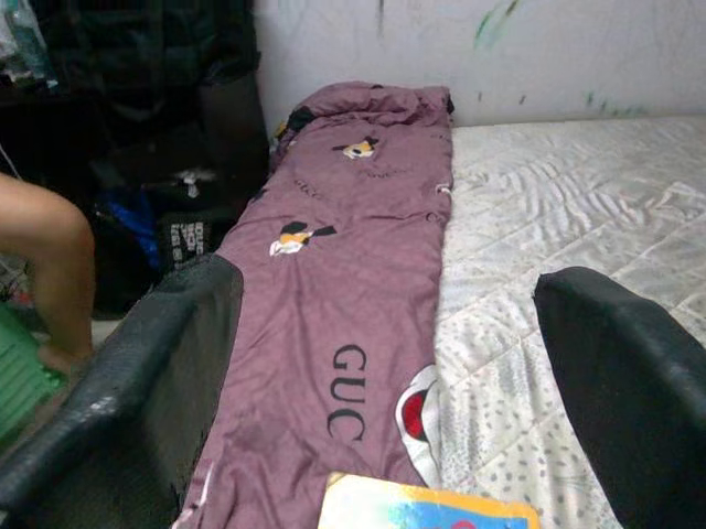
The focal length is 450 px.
What's the camera's distance to the spot at pixel (299, 344)? A rough figure will do. 58 centimetres
What's the camera's distance to the spot at pixel (505, 484)? A rough figure will do. 42 centimetres
What's the camera's distance to the spot at pixel (211, 363)? A rough figure will do. 8 centimetres
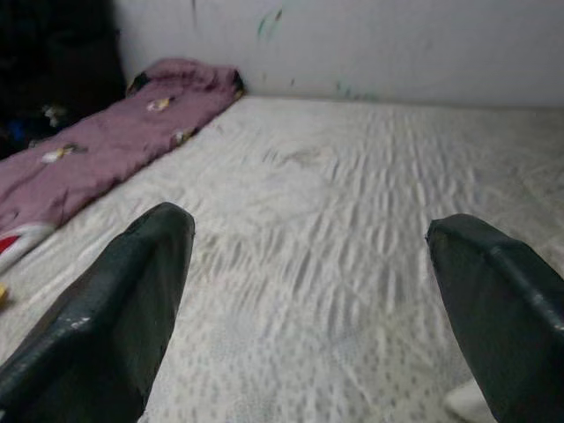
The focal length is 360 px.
What's the camera's distance to the spot at pixel (21, 202)? A rough figure will do. 81 centimetres
What's the camera's distance to the spot at pixel (334, 262)? A rough figure will do. 61 centimetres
What's the camera's distance to the spot at pixel (216, 336)? A rough figure will do. 51 centimetres
